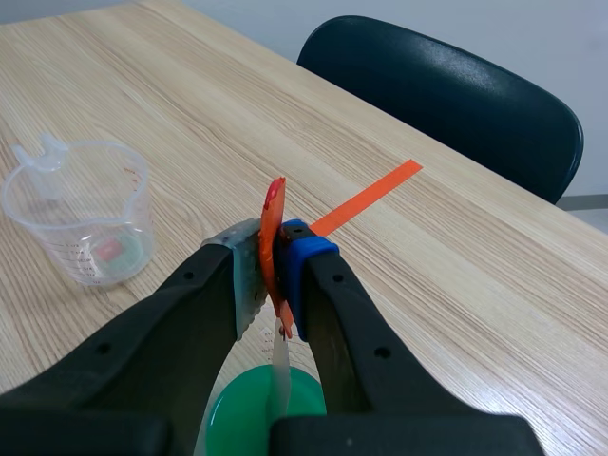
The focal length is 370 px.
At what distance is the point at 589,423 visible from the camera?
0.262 metres

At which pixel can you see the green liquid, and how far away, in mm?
(242,413), 217 mm

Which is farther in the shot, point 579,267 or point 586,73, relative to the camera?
point 586,73

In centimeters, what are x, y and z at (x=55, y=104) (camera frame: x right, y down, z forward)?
(-32.3, -15.4, 46.5)

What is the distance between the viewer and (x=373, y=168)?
1.427 feet

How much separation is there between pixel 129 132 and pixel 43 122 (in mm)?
106

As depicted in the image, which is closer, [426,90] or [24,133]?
[24,133]

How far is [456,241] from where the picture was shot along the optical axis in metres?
0.368

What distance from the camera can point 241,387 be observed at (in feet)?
0.747

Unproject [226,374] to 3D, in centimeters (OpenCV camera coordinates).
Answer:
(-5.9, 10.5, 26.2)

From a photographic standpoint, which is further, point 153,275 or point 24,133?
point 24,133

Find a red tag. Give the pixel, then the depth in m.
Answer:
(273,214), 0.117 m

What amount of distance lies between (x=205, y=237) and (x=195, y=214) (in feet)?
0.109

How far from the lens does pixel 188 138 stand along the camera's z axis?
0.443 m

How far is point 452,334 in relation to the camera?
29.9 cm

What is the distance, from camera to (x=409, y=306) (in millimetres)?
314

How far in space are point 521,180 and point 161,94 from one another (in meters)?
0.482

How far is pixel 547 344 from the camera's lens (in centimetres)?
30.1

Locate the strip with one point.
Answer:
(280, 365)

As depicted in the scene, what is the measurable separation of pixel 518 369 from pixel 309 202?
0.769 ft
